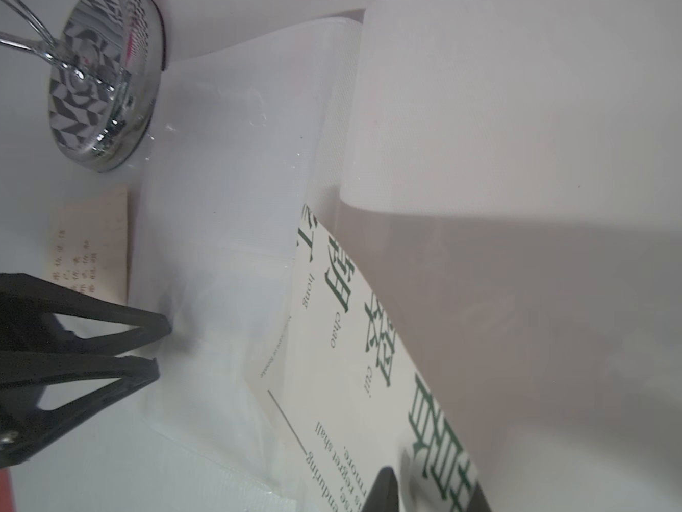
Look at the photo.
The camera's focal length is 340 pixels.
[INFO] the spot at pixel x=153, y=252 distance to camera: 29.0 centimeters
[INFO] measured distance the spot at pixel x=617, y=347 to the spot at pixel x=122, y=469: 33.7 centimeters
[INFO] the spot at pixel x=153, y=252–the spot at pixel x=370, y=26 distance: 21.8 centimeters
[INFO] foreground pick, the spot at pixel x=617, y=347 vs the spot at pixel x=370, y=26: the spot at pixel x=617, y=347
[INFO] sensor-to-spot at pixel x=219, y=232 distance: 24.7 centimeters
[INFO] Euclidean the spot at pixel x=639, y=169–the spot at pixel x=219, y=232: 23.3 centimeters
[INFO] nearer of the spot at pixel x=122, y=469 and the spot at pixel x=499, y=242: the spot at pixel x=499, y=242
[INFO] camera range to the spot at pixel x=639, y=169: 11.8 centimeters
